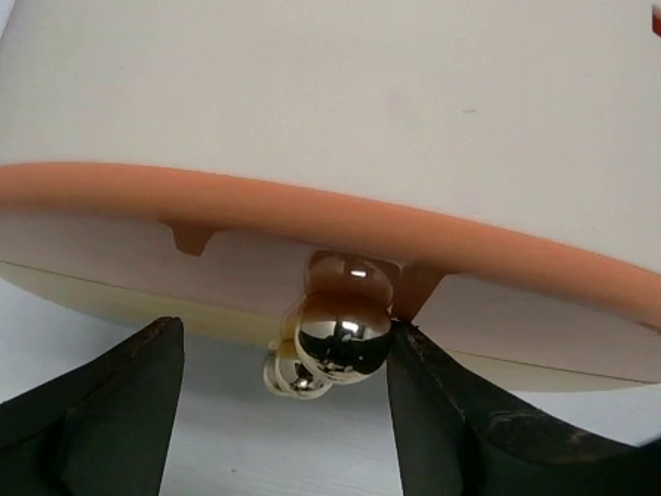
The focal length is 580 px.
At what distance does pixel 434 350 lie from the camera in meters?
0.12

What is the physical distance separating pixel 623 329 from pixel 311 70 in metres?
0.09

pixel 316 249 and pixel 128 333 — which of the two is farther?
pixel 128 333

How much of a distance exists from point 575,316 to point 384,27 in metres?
0.07

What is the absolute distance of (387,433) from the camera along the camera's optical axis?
0.34 m

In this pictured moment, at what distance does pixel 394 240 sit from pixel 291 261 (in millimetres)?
24

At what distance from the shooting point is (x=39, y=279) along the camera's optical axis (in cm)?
17.0

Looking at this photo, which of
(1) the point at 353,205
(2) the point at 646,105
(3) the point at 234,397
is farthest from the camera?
(3) the point at 234,397

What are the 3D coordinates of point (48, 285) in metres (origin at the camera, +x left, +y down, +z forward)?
(0.088, 0.012, 0.177)

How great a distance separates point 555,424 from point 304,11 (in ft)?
0.26

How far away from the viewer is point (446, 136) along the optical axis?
10.1 centimetres

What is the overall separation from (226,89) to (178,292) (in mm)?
74

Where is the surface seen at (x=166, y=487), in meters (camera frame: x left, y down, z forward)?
(0.090, 0.132, 0.310)

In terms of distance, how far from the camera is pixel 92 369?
0.10 metres

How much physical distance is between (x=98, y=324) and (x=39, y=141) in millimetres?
248

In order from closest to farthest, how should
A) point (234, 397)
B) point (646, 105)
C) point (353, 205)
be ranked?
point (353, 205) → point (646, 105) → point (234, 397)

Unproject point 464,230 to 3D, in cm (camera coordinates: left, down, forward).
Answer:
(-2.2, -0.3, 9.8)

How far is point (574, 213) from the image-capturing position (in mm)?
105

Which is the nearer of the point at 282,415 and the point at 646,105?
the point at 646,105

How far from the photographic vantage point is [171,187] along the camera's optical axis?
9.5 cm

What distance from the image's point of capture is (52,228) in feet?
0.38

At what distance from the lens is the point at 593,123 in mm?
112
